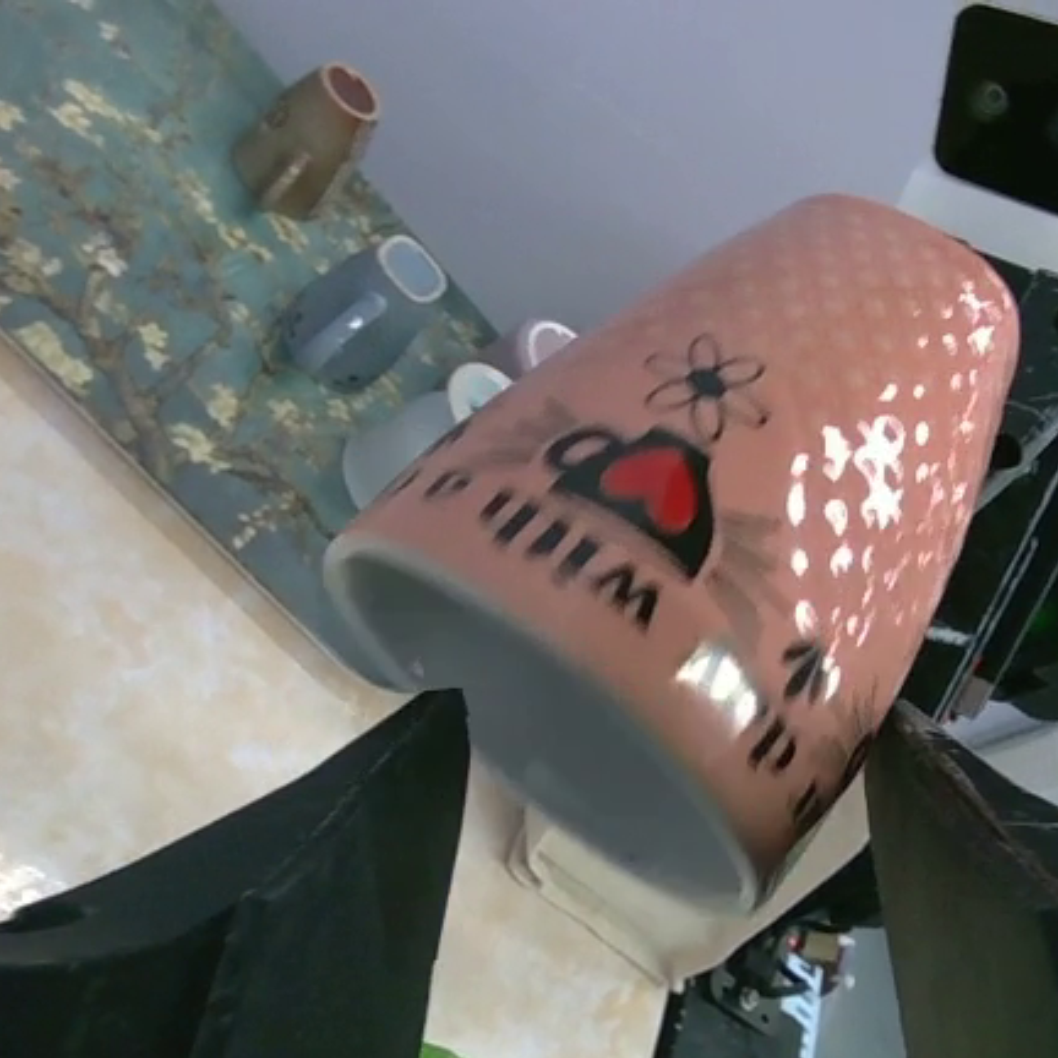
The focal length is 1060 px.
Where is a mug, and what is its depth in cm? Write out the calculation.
Position in the image: (361, 312)
Edges: (304, 371), (425, 250)
Apparent size = √((425 - 304)² + (371 - 250)²) = 171 px
Physical size ≈ 10.3 cm
Distance = focal length × physical size / apparent size = 1060 × 10.3 / 171 = 63.8 cm
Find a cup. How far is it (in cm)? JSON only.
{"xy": [650, 562], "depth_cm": 11.0}
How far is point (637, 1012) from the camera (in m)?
0.65
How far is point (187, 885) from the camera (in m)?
0.08
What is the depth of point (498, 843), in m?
0.62
